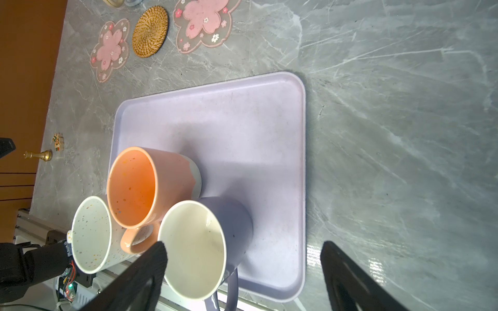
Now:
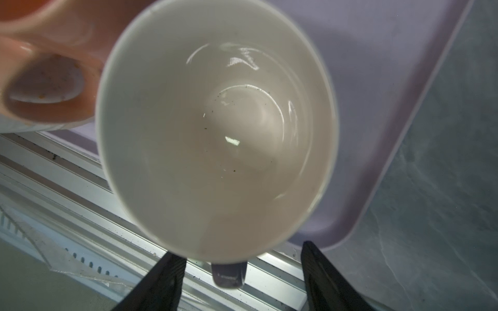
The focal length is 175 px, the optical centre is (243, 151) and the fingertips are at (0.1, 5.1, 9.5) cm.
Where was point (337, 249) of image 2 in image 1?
[290, 302]
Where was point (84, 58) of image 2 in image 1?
[153, 222]
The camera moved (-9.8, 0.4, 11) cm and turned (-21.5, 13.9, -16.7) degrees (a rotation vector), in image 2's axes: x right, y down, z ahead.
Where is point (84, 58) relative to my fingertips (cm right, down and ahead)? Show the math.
Match in image 1: (153, 222)
Lens distortion: small, but non-square pixels can throw off triangulation
Depth ≈ 8.2 cm
Right of the camera ≈ -7.5 cm
Down from the camera ≈ -4.1 cm
From the fingertips = (right, down, depth) - fingertips = (-7.5, -4.1, 8.2) - (0.1, 5.1, 9.5) = (-7.6, -9.2, -1.3) cm
Between the fingers? no
